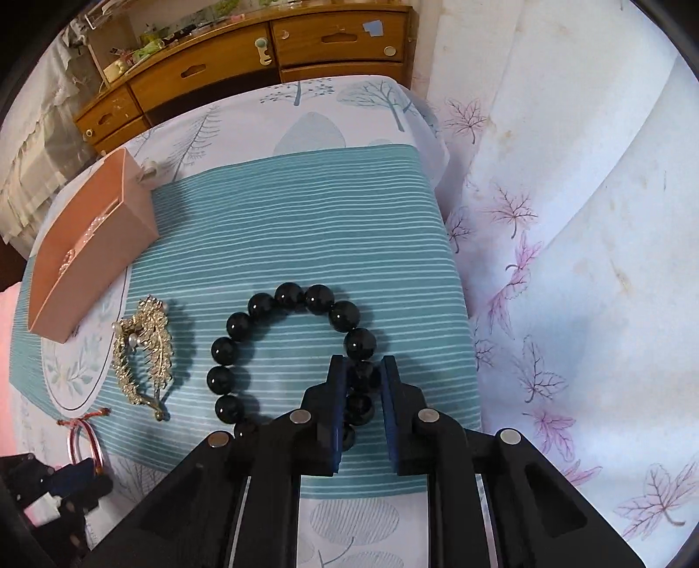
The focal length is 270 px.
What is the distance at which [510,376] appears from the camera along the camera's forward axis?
0.286 m

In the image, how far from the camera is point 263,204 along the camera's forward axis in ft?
0.545

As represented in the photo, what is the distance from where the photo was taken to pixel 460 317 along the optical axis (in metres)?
0.139

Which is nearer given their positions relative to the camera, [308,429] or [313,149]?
[308,429]

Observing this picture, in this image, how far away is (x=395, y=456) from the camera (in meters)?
0.068

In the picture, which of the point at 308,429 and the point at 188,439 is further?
the point at 188,439

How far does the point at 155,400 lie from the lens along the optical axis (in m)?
0.117

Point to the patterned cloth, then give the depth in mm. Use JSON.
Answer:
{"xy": [306, 219], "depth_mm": 161}

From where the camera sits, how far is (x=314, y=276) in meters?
0.147

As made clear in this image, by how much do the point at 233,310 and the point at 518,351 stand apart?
0.273 m

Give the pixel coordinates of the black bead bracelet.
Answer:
(288, 350)

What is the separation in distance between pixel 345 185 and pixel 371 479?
0.580ft

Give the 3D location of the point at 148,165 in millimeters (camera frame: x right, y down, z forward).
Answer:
(-184, -117, 155)

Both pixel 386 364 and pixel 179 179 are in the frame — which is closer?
pixel 386 364

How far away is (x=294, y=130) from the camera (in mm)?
197

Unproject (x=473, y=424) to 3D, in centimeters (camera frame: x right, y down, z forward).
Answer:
(5.7, 6.3, 11.8)

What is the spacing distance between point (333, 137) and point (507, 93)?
0.207m

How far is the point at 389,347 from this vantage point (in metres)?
0.133

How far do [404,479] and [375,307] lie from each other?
0.091 meters
